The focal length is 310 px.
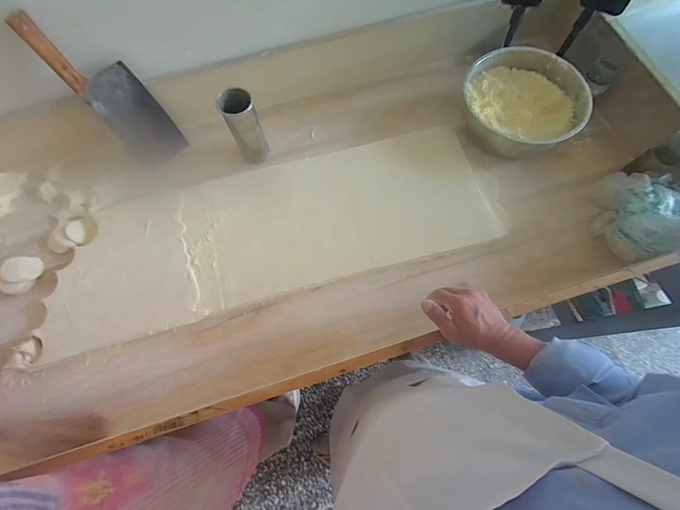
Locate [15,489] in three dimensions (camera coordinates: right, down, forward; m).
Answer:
(-0.351, 0.254, 0.334)

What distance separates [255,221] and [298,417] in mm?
985

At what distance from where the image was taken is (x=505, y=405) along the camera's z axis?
0.284 meters

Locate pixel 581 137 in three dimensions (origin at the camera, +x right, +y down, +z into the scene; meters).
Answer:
(0.567, -0.275, 0.724)

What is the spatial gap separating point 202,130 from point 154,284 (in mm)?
373

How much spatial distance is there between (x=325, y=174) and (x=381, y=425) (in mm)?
492

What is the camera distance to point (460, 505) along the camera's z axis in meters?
0.205

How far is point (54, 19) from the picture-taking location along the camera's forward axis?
0.539 m

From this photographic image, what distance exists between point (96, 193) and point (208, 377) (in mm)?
507

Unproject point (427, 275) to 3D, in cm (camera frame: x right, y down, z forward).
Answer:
(17.8, 4.2, 62.5)

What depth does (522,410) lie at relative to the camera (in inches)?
10.45

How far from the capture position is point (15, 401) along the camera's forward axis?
557 mm

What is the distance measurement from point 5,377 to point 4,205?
390mm

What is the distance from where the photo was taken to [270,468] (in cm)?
122.3

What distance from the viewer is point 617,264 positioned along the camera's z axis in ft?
2.055

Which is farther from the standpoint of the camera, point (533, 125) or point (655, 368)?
point (655, 368)

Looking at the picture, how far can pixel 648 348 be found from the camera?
1.379 metres

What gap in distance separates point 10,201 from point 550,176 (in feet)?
4.018

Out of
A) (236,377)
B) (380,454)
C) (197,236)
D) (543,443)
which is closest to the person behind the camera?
(543,443)

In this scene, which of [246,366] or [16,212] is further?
[16,212]

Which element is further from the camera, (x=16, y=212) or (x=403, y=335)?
(x=16, y=212)

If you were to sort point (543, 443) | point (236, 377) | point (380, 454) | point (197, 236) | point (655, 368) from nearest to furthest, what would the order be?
point (543, 443) → point (380, 454) → point (236, 377) → point (197, 236) → point (655, 368)

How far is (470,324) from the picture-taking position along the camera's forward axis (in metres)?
0.419
